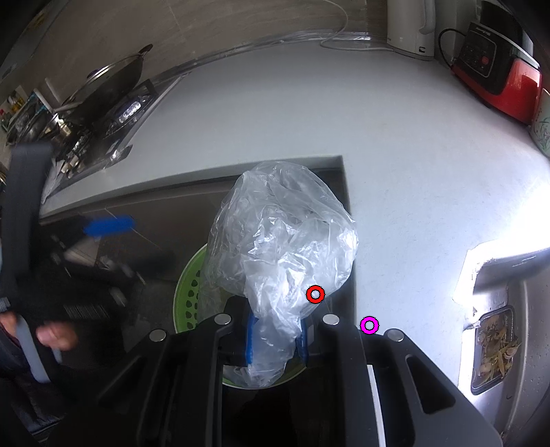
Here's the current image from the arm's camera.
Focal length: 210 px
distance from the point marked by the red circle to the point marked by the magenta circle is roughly 3 in
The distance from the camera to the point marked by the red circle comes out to 3 in.
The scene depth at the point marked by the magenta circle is 5 in.
